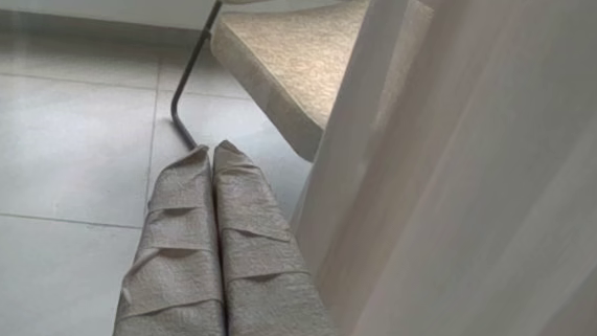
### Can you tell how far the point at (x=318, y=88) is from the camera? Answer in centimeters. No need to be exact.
Approx. 145 centimeters

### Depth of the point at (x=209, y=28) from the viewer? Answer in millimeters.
Approx. 1765 millimeters

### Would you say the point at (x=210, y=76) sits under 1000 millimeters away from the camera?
No

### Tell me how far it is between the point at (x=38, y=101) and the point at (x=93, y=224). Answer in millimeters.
Approx. 494 millimeters

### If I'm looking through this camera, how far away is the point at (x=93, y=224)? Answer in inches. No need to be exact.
Approx. 61 inches

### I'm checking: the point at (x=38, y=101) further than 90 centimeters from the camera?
Yes

